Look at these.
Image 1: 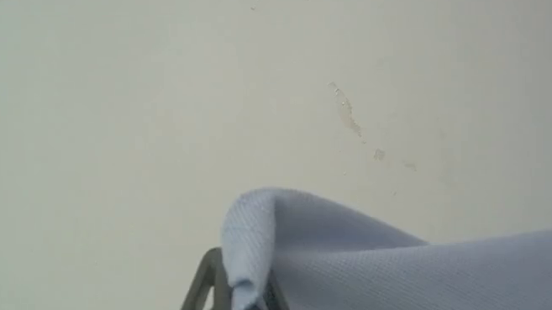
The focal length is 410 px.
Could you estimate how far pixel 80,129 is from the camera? 57.8 cm
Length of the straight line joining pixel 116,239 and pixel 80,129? 16.5 cm
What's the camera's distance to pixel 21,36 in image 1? 58.1 cm
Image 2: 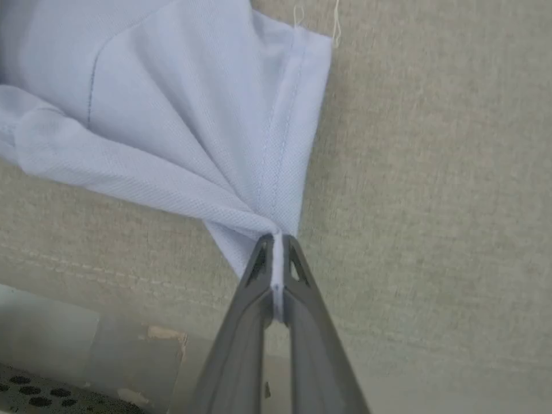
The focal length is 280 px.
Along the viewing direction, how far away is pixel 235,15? 14.9 cm
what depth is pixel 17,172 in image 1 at 56.2 cm
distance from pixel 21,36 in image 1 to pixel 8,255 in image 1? 31.3 cm
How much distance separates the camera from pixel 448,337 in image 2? 14.0 cm
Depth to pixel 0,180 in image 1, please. 55.8 cm
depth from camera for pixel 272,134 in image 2 14.4 cm
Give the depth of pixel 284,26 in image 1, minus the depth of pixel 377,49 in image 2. 46.9 cm
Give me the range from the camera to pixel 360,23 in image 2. 16.1 cm
